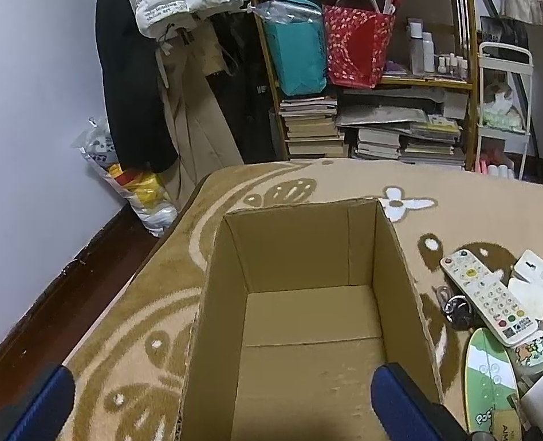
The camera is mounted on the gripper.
<question>depth from camera for the spot at (189, 90)
[inches] Round it.</question>
<answer>approximately 41 in</answer>
<question>At what distance from the camera does the spot at (133, 149) appear (inches)? Round it.</question>
<answer>approximately 40 in</answer>
<question>If I drew a straight line from the spot at (189, 90) to the spot at (33, 309), how long would it be (inches)? Round it.</question>
<answer>approximately 34 in</answer>
<question>What's the range from the camera to the spot at (439, 430) (inches)? Round it.</question>
<answer>approximately 3 in</answer>
<question>Is the spot at (33, 309) more in the foreground than the spot at (385, 255)? (yes/no)</question>
<answer>no</answer>
<question>how far is the spot at (385, 255) from the spot at (133, 149) in real life
[inches] Round it.</question>
<answer>approximately 37 in</answer>
<question>Quick check: how far is the spot at (339, 335) from the spot at (439, 430) (inches)? Round it.</question>
<answer>approximately 10 in</answer>
